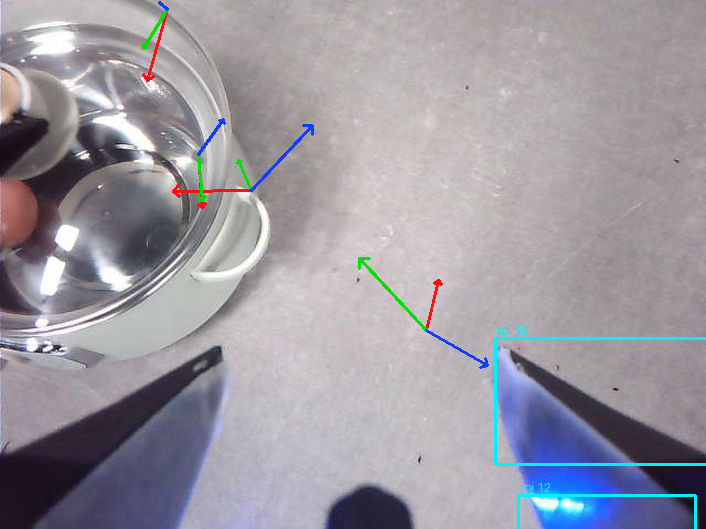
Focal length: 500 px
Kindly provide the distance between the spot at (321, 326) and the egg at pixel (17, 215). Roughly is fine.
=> roughly 26 cm
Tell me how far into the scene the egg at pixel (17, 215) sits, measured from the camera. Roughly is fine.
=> roughly 39 cm
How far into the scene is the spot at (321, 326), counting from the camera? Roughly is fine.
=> roughly 45 cm
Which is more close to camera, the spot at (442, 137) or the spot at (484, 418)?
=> the spot at (484, 418)
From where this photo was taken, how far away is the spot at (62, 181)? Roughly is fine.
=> roughly 44 cm
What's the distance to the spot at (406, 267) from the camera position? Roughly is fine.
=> roughly 47 cm
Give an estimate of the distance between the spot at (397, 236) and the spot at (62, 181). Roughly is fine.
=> roughly 31 cm
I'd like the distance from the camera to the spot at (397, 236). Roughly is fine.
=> roughly 48 cm
